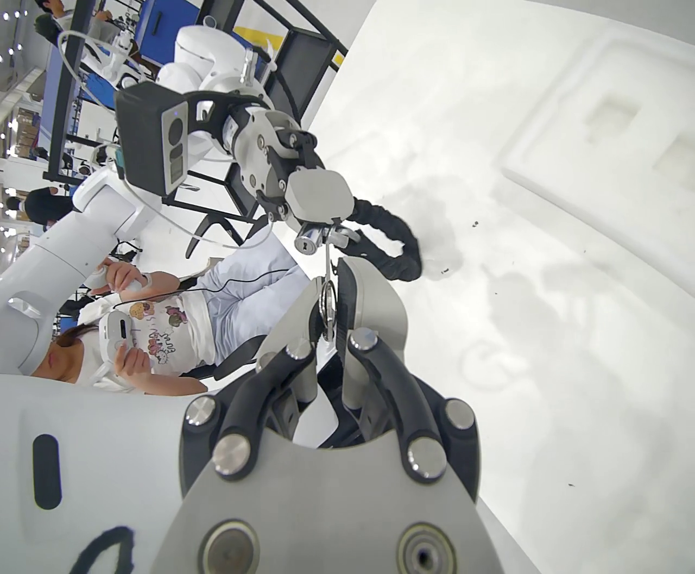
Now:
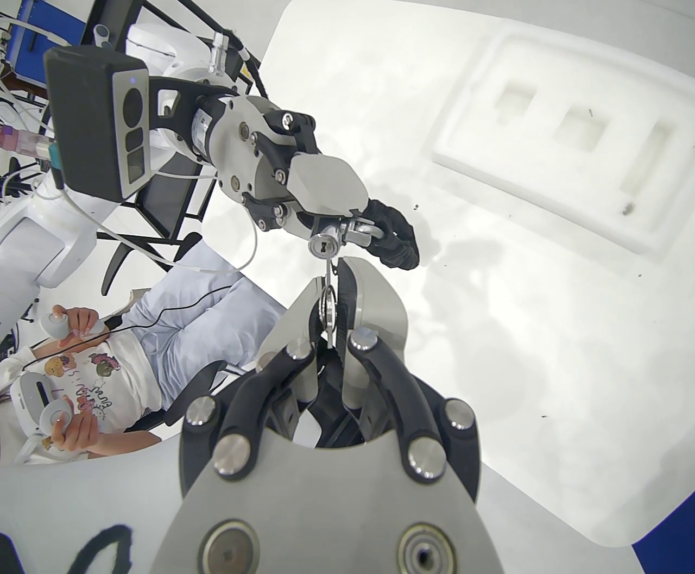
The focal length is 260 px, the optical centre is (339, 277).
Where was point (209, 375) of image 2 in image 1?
[254, 346]
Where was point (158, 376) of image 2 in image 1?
[216, 336]
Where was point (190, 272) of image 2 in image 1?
[254, 251]
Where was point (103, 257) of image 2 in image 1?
[195, 223]
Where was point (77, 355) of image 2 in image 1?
[157, 305]
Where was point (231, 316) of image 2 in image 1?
[283, 297]
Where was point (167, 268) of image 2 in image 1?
[240, 243]
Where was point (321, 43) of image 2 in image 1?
[404, 41]
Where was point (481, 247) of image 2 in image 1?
[542, 280]
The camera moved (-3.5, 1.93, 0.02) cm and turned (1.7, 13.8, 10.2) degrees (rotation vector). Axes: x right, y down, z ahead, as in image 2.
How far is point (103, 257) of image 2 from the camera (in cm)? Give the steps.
Same point in image 1: (195, 223)
Lens distortion: too large to triangulate
Depth ≈ 219.2 cm
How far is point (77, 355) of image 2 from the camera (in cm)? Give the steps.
Same point in image 1: (157, 305)
Lens distortion: too large to triangulate
Depth ≈ 66.2 cm
